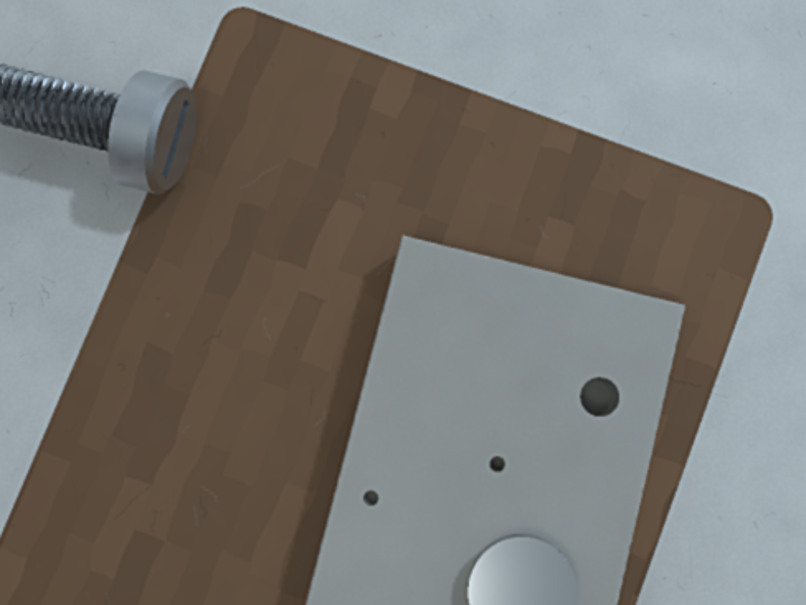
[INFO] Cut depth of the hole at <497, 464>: 0.9 cm
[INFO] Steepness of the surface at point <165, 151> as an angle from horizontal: 87 degrees
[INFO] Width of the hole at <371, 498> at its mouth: 0.5 cm
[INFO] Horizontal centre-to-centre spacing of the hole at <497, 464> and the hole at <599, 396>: 3.8 cm
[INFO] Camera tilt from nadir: 8 degrees
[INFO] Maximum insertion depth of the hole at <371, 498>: 0.7 cm
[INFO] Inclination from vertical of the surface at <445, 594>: 90 degrees
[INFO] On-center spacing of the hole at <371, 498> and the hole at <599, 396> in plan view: 7.7 cm
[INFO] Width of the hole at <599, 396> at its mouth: 1.2 cm
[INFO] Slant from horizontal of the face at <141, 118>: 1 degree
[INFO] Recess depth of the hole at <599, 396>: 1.9 cm
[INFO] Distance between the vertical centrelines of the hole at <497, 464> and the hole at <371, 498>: 4.0 cm
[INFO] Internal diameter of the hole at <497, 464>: 0.5 cm
